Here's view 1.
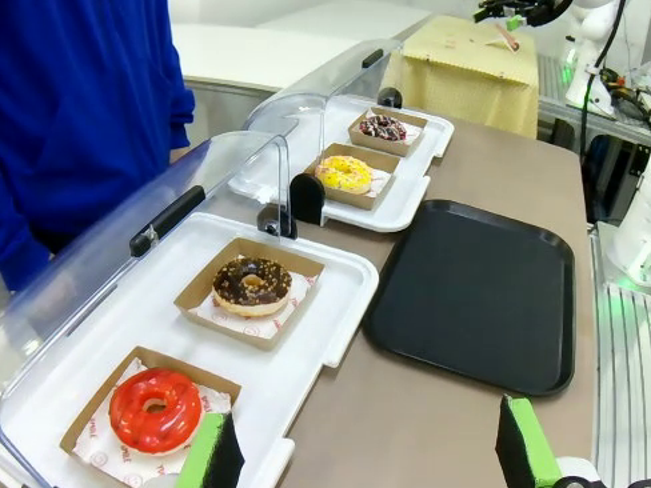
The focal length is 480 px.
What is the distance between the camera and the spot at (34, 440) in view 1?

About 40.2 cm

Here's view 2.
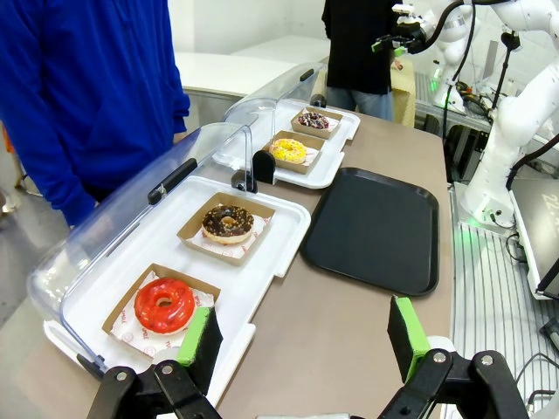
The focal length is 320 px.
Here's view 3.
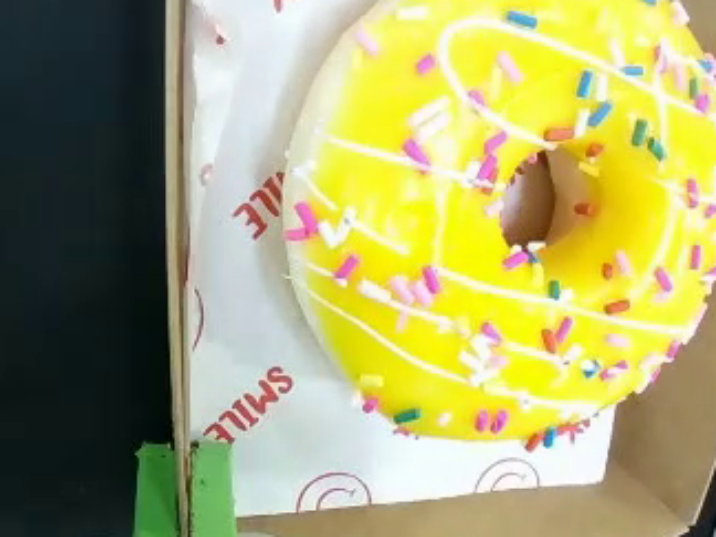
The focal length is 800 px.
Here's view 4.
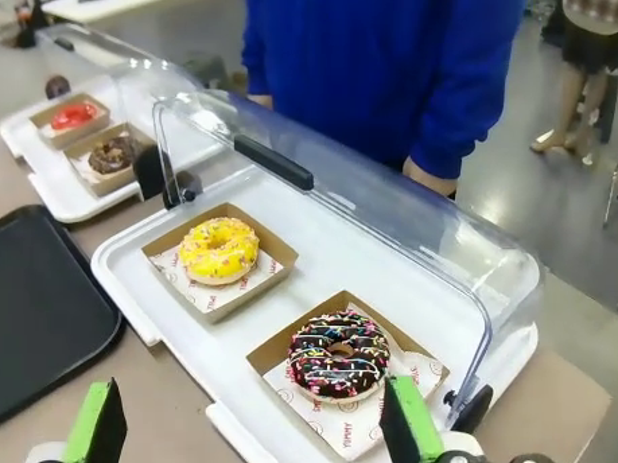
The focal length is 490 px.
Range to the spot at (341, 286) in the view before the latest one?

About 11.9 cm

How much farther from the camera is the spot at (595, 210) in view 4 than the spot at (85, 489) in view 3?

177.5 cm

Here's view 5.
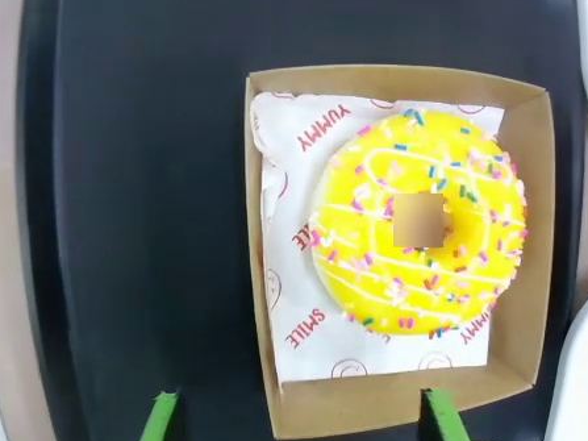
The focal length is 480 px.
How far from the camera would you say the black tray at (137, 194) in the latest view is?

About 19.6 cm

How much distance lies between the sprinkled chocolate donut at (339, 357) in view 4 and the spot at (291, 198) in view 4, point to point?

About 29.2 cm

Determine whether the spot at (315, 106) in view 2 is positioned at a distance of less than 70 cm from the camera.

No

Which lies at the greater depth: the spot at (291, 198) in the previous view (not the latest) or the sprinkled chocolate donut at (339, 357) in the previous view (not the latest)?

The spot at (291, 198) in the previous view (not the latest)

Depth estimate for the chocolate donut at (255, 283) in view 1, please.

About 57.7 cm

